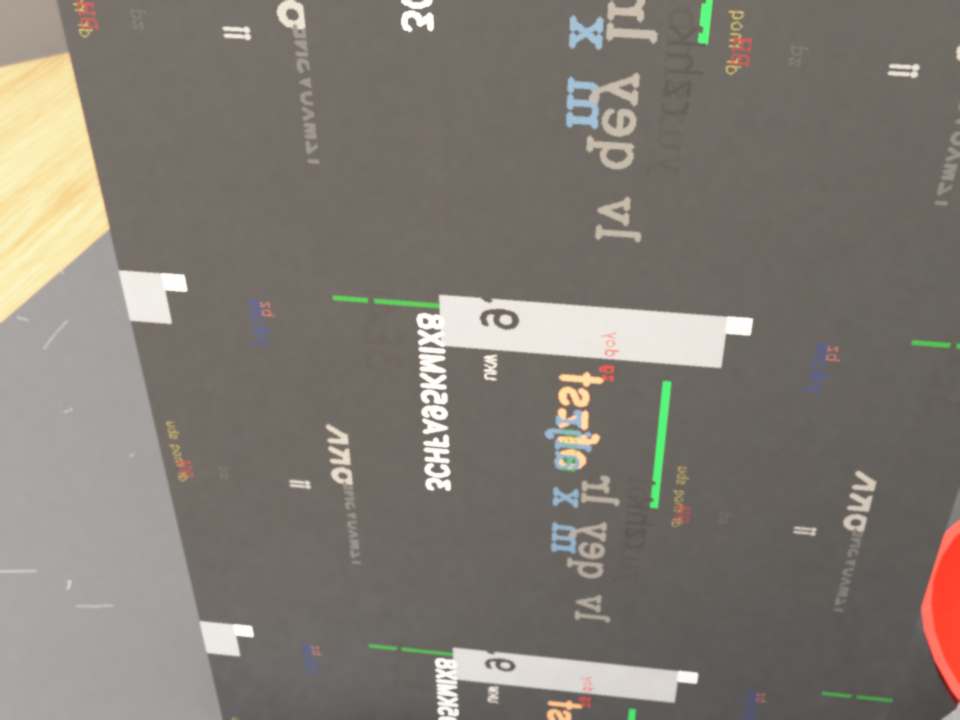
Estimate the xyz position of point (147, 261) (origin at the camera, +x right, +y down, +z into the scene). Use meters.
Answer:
(-0.075, -0.022, 0.312)

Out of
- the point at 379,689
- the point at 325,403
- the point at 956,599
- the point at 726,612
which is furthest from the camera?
the point at 956,599

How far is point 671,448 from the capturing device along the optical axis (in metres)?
0.328

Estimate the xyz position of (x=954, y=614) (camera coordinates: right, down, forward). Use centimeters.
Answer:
(15.4, 8.2, 44.7)

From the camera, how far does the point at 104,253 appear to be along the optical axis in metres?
0.632

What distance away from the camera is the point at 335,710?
420 mm

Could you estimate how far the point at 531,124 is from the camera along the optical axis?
275 mm

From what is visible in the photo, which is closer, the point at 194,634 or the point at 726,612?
the point at 726,612

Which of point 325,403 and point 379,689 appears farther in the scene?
point 379,689

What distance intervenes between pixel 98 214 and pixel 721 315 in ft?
6.996

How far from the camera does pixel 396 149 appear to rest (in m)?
0.283

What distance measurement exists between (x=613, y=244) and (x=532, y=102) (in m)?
0.038

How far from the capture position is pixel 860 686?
37.8 cm

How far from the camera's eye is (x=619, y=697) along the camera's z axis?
0.396 metres

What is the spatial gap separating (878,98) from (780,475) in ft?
0.338

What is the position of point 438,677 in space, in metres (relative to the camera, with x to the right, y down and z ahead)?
(-0.012, 0.092, 0.401)

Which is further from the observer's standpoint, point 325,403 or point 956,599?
point 956,599

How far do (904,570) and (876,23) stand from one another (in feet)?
0.497

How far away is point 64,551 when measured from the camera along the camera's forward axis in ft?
1.631

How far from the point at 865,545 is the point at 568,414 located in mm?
83

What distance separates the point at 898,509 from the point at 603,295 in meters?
0.094

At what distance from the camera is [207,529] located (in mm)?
371

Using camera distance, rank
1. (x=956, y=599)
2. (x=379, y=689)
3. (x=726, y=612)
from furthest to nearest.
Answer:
1. (x=956, y=599)
2. (x=379, y=689)
3. (x=726, y=612)
